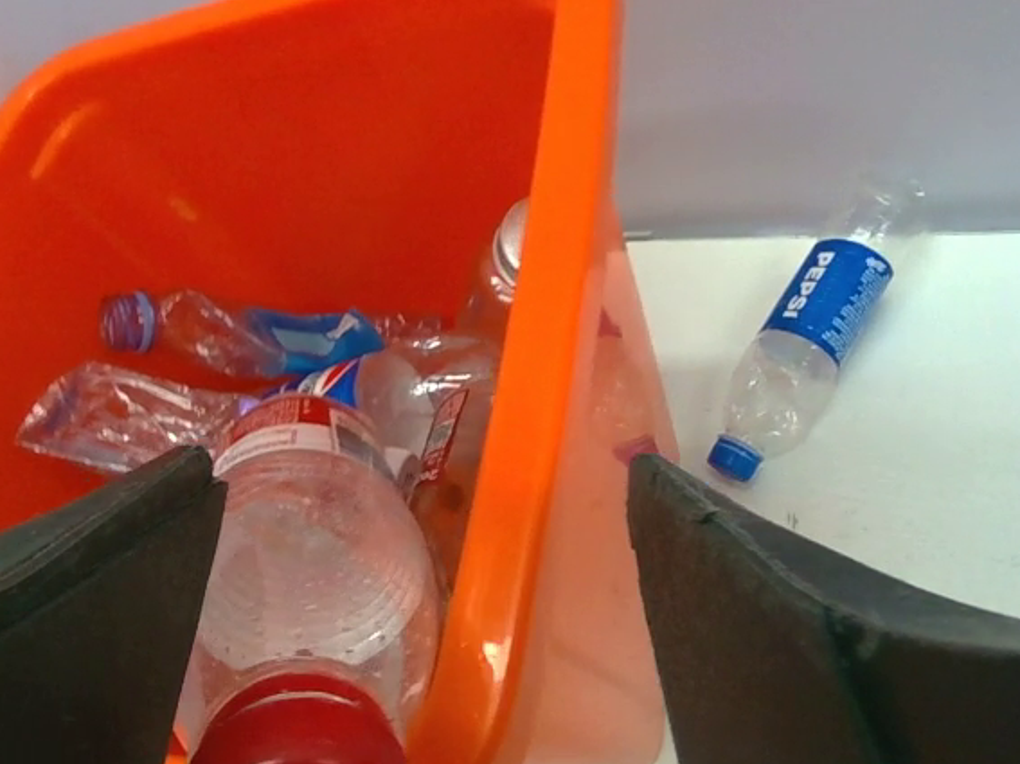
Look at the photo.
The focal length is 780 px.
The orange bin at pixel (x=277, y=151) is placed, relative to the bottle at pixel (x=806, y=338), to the left in this shot.
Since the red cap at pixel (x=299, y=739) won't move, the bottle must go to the left in the image to meet it.
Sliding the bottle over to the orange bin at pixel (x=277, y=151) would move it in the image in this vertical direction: up.
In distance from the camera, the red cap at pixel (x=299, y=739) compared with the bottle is closer.
